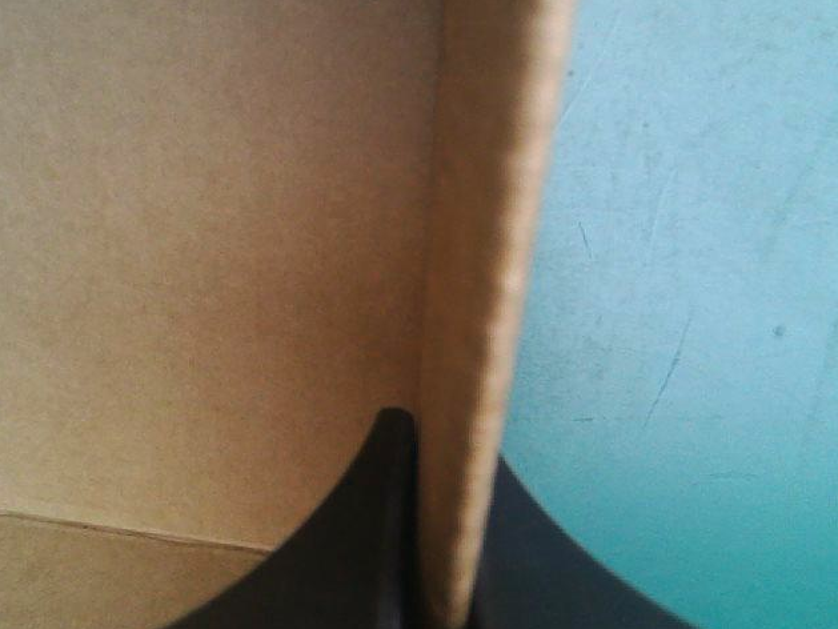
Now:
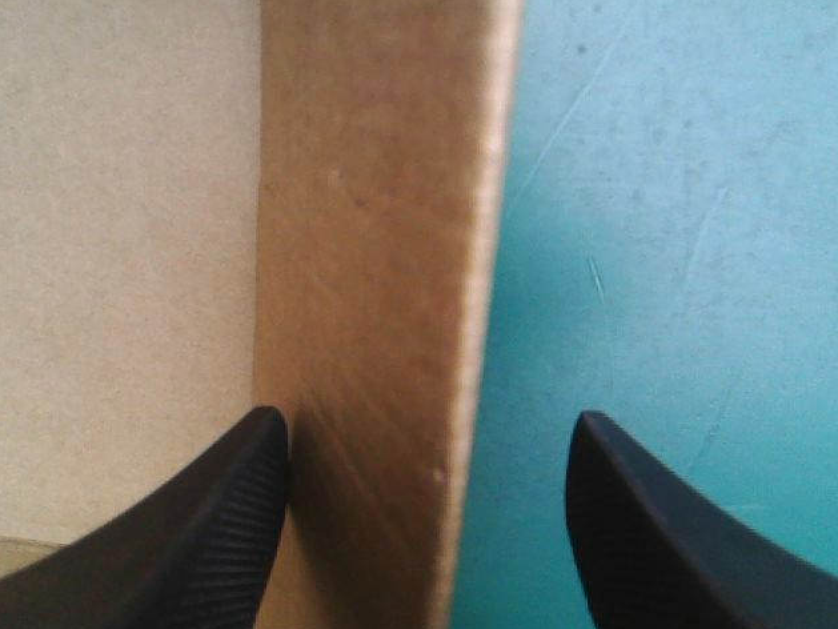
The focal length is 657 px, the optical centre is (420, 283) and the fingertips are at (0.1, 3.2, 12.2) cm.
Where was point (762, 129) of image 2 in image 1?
[698, 128]
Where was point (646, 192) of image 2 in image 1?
[620, 173]
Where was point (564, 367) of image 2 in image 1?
[565, 308]
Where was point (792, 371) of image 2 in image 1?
[731, 305]
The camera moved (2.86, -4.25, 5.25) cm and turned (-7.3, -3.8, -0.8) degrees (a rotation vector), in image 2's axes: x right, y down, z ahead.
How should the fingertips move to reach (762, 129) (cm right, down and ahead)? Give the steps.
Match in image 1: (698, 128)
Lens distortion: small
Without the rotation = (698, 128) rotated by (7.3, 3.8, 0.8) degrees = (766, 34)
Shift in y = 34 - 129 = -95 px
Pixels from centre = 34 - 283 = -249 px
Depth = (focal length * move down - pixels from centre * move ahead) / shift = (657 * (-4.25) - (-249) * 5.25) / (-95) = (-2792.25 - (-1307.25)) / (-95) = -1485 / (-95) = 15.6 cm
Right of the camera = (x - centre x) * depth / focal length = (762 - 420) * 15.6 / 657 = 8.1 cm
Down from the camera = (y - centre y) * depth / focal length = (129 - 283) * 15.6 / 657 = -3.7 cm
Offset = (right, down, depth) - fingertips = (8.1, -3.7, 15.6) - (0.1, 3.2, 12.2) = (8.0, -6.9, 3.4) cm
Between the fingers? no
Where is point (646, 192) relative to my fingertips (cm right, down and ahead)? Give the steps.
Match in image 1: (620, 173)
Lens distortion: small
Without the rotation = (620, 173) rotated by (7.3, 3.8, 0.8) degrees = (678, 84)
Shift in y = 84 - 192 = -108 px
Pixels from centre = 84 - 283 = -199 px
Depth = (focal length * move down - pixels from centre * move ahead) / shift = (657 * (-4.25) - (-199) * 5.25) / (-108) = (-2792.25 - (-1044.75)) / (-108) = -1747.5 / (-108) = 16.2 cm
Right of the camera = (x - centre x) * depth / focal length = (646 - 420) * 16.2 / 657 = 5.6 cm
Down from the camera = (y - centre y) * depth / focal length = (192 - 283) * 16.2 / 657 = -2.2 cm
Offset = (right, down, depth) - fingertips = (5.6, -2.2, 16.2) - (0.1, 3.2, 12.2) = (5.5, -5.4, 4.0) cm
Between the fingers? no
